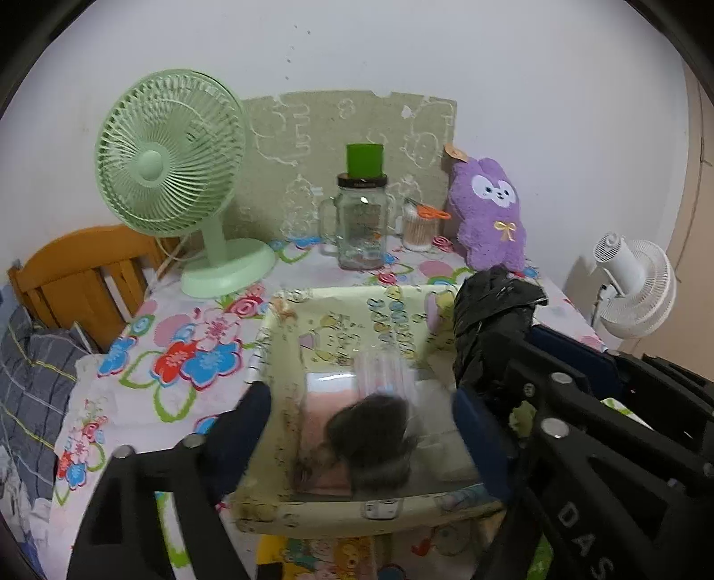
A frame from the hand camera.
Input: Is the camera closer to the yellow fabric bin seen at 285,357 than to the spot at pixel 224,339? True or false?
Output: true
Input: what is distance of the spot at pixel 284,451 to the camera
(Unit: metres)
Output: about 0.14 metres
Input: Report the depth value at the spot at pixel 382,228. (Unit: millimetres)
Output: about 379 millimetres
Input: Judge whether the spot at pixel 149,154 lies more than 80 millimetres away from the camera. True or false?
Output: true
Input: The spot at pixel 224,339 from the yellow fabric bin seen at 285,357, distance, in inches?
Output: about 6 inches
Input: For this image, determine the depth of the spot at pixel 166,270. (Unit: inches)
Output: about 17 inches
